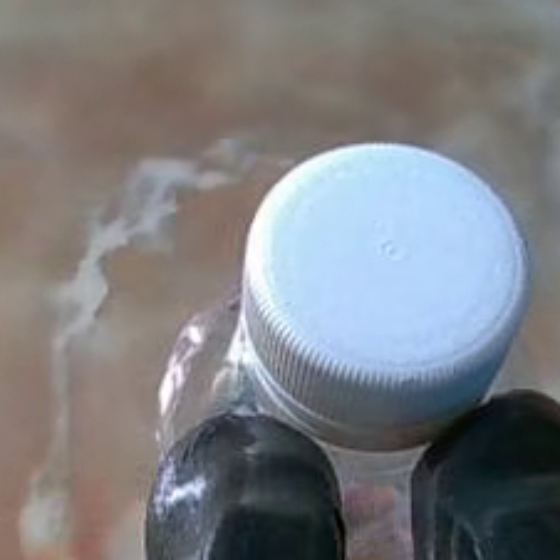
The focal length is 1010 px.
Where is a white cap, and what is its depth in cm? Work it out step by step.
Pixel: (385, 258)
Edge pixels: (385, 144), (385, 447)
Apparent span = 447 - 144 = 303 px
True span ≈ 3.1 cm
Distance from the camera = focal length * true span / apparent span = 1010 * 3.1 / 303 = 10.3 cm
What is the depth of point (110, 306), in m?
0.255
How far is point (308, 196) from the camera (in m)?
0.100
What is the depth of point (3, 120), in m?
0.277
